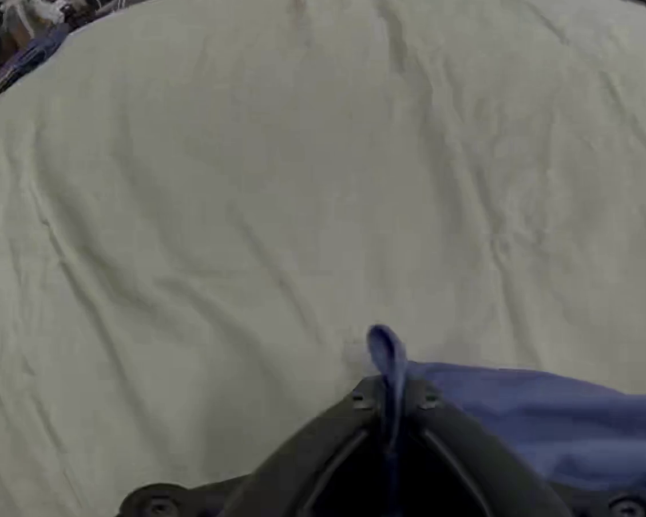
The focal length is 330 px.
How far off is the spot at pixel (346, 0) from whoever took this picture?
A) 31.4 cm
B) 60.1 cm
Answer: A
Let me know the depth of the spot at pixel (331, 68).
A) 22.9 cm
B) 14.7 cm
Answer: A
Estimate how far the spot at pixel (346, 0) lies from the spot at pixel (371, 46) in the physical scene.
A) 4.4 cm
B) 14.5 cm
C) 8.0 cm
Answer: B
